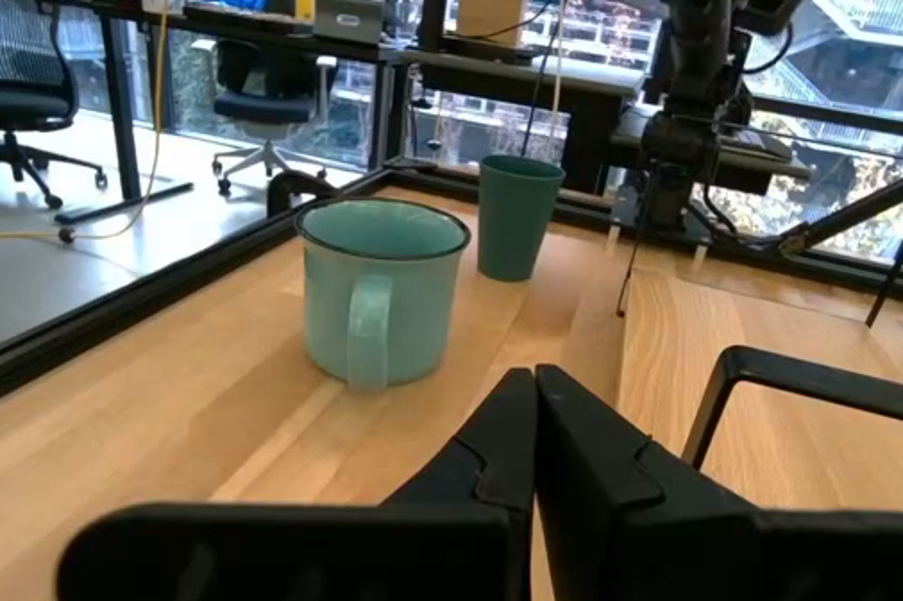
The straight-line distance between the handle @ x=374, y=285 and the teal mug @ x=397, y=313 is 0.027 meters.
